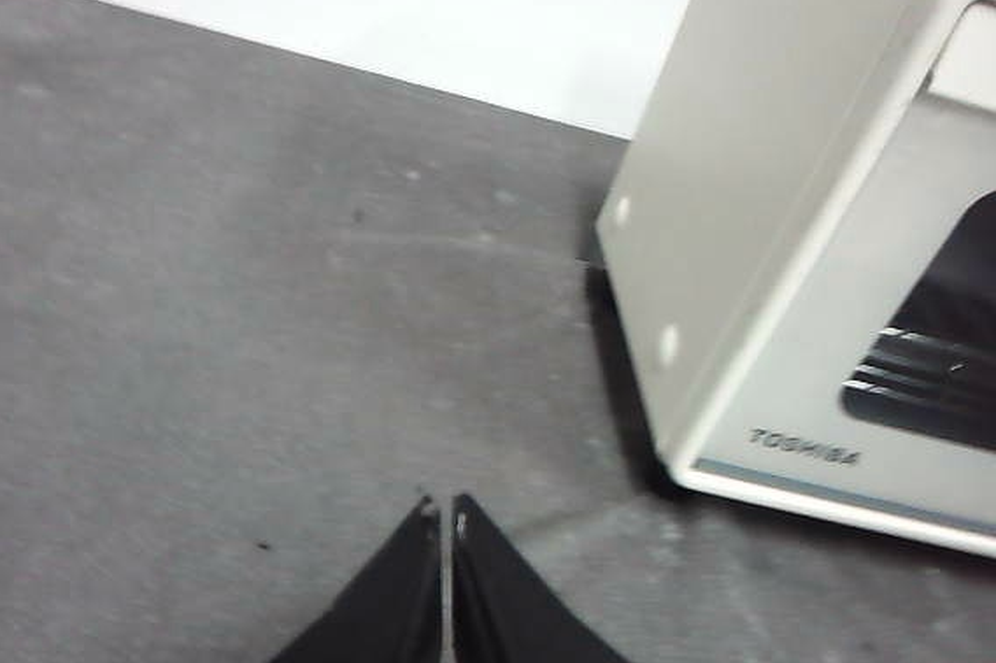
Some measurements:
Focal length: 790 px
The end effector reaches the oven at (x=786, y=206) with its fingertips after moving 10.3 centimetres to the right, 2.0 centimetres up and 13.8 centimetres forward.
